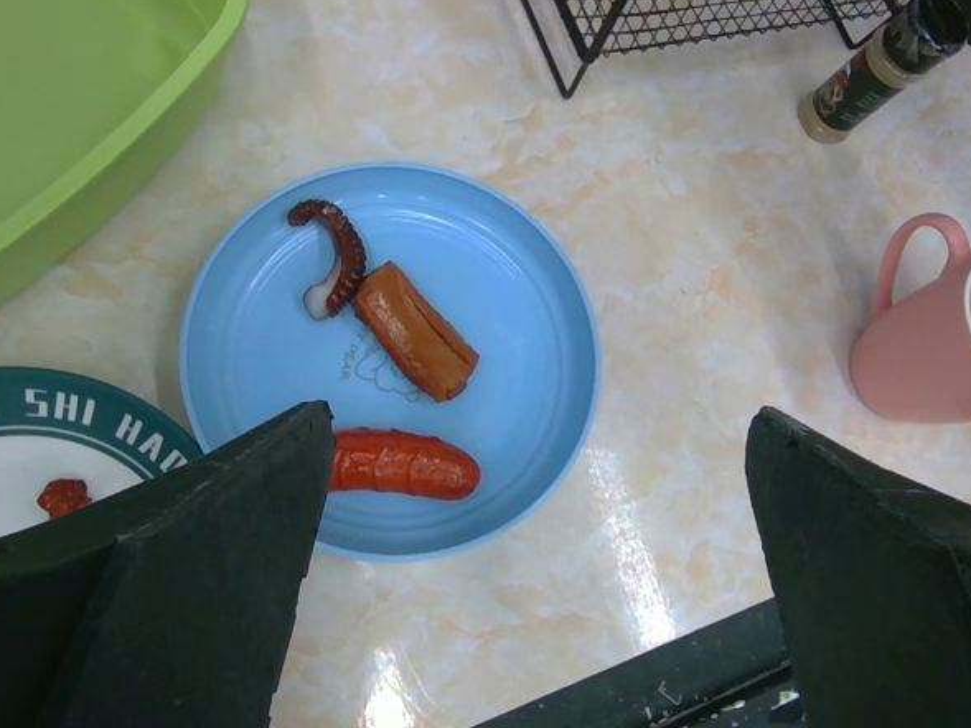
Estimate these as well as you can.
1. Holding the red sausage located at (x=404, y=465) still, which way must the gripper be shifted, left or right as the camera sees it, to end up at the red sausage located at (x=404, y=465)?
Left.
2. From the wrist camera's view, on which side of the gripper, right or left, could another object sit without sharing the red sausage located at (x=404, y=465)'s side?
Right.
